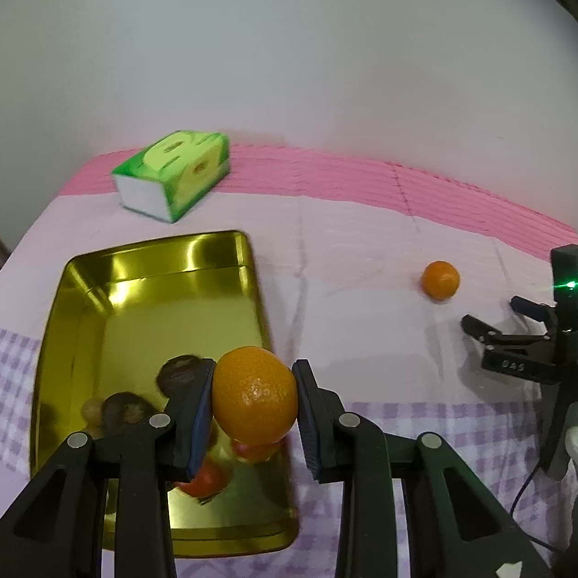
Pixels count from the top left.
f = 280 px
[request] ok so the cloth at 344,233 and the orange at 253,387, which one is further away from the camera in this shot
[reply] The cloth is deeper.
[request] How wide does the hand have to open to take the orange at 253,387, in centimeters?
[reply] Close to 3.0 centimeters.
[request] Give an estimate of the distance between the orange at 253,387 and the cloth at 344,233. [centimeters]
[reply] approx 25.0 centimeters
